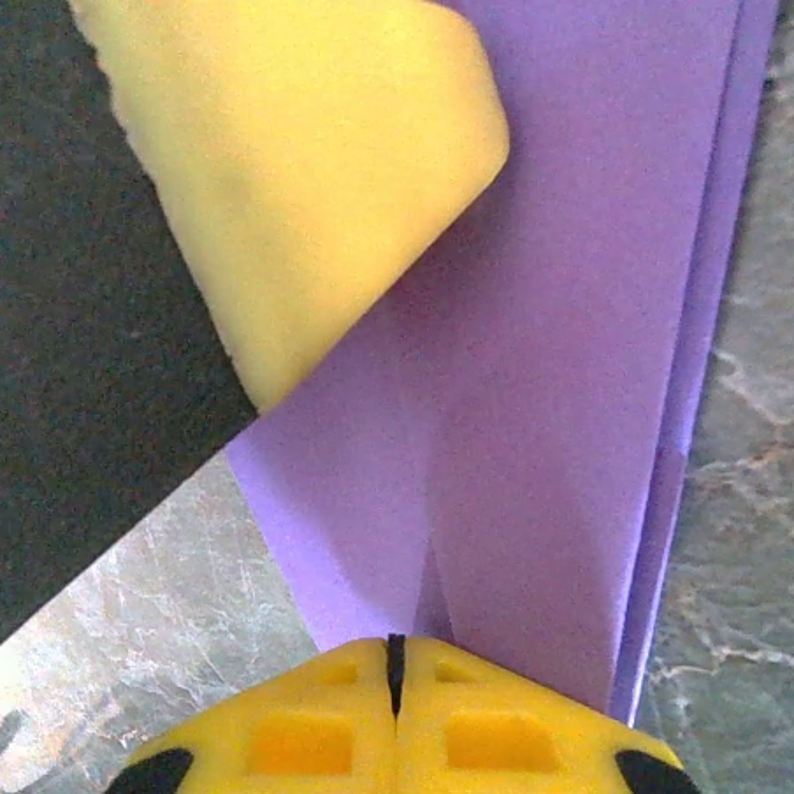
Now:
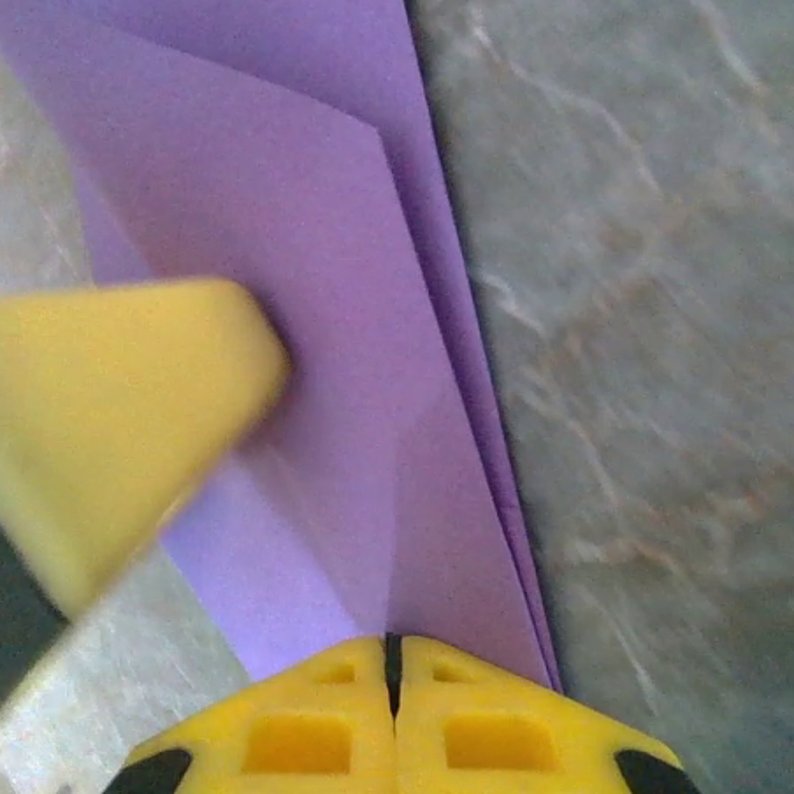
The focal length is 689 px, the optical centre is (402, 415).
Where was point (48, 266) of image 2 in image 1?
hidden
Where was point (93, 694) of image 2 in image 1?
[81, 656]
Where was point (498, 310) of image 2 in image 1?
[719, 383]
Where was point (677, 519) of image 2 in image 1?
out of view
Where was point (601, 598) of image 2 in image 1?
[783, 703]
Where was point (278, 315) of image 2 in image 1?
moved
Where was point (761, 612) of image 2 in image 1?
out of view
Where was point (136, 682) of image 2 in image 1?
[140, 656]
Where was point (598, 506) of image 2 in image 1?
out of view
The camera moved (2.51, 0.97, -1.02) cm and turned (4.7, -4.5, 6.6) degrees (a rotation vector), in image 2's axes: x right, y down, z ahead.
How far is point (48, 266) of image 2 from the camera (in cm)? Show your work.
In image 1: hidden, so can't triangulate
Depth ≈ 15.8 cm
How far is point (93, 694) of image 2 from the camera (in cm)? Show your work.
In image 1: (81, 656)
Lens distortion: small
With the camera's turn undone = (81, 656) rotated by (-4.7, 4.5, -6.6) degrees = (168, 745)
Disparity in x = 168 − 93 = 75 px
Pixels from centre = 168 − 402 = -234 px
Depth = (focal length × move right − pixels from centre × move ahead) / disparity = (689 × 2.51 − (-234) × (-1.02)) / 75 = (1729.39 − 238.68) / 75 = 1490.71 / 75 = 19.9 cm
